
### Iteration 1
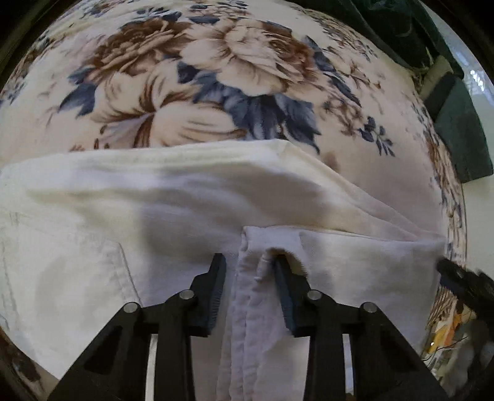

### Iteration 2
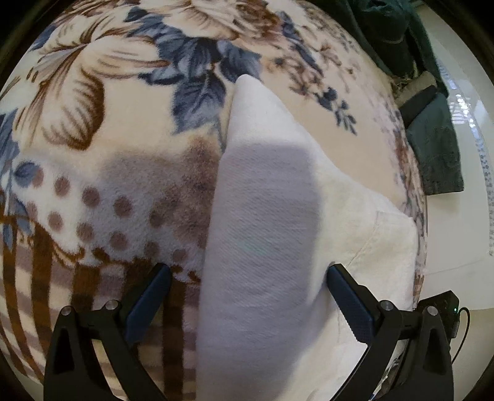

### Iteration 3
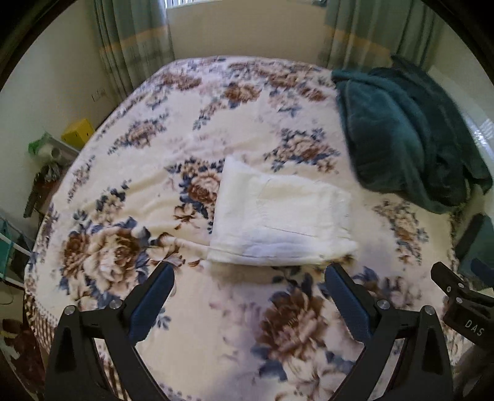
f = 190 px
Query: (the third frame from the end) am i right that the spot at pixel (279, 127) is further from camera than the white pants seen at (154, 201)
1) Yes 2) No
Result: 1)
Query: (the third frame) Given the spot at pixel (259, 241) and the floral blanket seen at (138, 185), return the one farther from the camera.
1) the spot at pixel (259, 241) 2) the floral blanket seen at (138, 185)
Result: 2)
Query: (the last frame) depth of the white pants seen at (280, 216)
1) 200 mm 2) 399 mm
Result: 2)
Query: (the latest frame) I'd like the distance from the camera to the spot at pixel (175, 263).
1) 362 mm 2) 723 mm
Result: 1)
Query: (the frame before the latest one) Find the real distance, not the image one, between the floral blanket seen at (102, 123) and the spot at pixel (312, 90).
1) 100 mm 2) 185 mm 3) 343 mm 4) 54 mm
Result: 2)
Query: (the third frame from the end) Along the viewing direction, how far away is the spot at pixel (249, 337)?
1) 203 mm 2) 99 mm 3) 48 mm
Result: 2)
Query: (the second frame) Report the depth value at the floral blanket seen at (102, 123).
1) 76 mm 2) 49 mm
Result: 1)
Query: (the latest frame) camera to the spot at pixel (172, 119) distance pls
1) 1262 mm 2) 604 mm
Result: 2)
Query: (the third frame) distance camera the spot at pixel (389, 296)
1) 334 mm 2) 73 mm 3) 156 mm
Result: 1)
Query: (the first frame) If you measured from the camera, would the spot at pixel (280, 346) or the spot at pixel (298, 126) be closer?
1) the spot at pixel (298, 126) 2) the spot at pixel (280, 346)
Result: 2)
